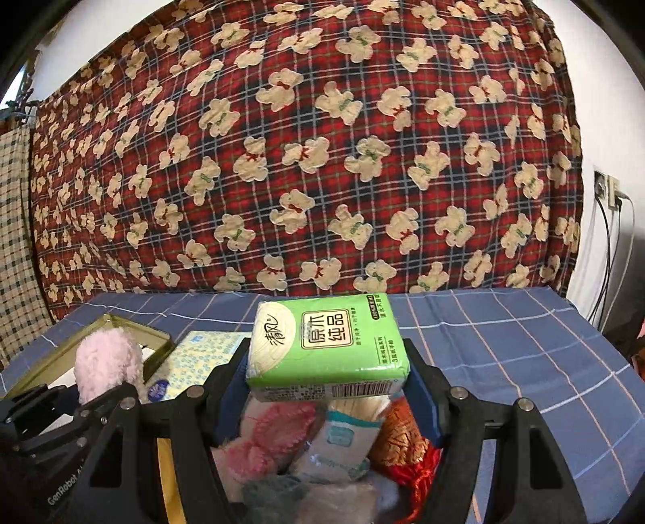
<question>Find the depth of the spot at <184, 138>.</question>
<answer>33.3 cm</answer>
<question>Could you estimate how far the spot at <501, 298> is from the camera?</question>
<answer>37.9 cm</answer>
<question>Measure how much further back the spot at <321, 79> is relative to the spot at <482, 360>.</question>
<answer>4.7 cm</answer>
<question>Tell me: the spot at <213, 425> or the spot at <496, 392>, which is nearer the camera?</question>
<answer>the spot at <213, 425></answer>
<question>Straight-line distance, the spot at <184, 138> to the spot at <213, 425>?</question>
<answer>45.0 cm</answer>
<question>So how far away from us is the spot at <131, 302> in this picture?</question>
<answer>43.4 cm</answer>
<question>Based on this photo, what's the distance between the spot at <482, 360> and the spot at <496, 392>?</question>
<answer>5.6 cm</answer>
